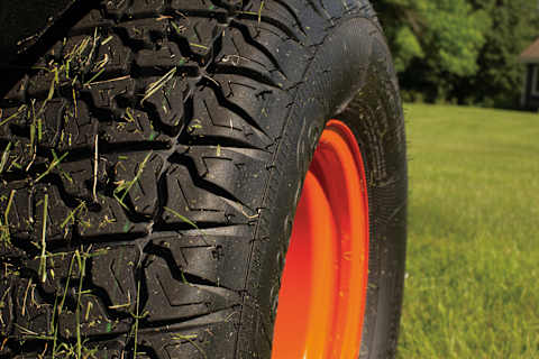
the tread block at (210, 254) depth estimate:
57.8 cm
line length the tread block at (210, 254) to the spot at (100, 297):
7.6 cm
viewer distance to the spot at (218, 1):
64.1 cm
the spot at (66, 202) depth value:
59.6 cm
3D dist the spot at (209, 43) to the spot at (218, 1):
4.0 cm
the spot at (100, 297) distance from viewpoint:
57.4 cm
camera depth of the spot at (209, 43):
61.9 cm
